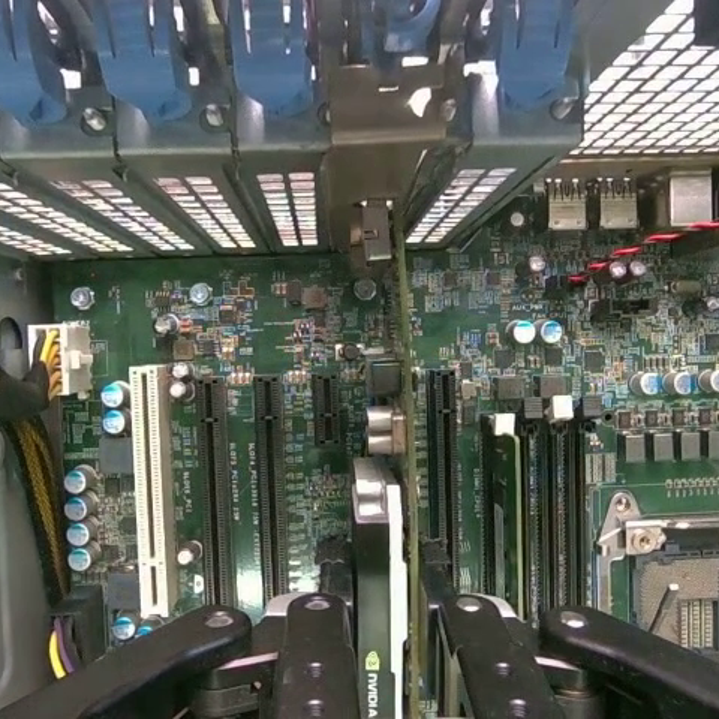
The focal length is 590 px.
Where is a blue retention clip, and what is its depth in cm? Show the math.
Position in the image: (155, 62)
Edge pixels: (101, 68), (179, 50)
Size in the image = sqrt((179 - 101)^2 + (68 - 50)^2) = 80 px
Physical size ≈ 1.2 cm
Depth = focal length * physical size / size in the image = 590 * 1.2 / 80 = 8.8 cm
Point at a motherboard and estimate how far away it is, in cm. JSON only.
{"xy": [274, 322], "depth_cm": 21.2}
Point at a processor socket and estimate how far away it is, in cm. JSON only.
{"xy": [688, 578], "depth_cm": 21.7}
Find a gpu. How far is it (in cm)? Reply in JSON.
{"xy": [378, 519], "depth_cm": 13.3}
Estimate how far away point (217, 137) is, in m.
0.103
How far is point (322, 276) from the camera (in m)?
0.212
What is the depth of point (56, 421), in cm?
20.7
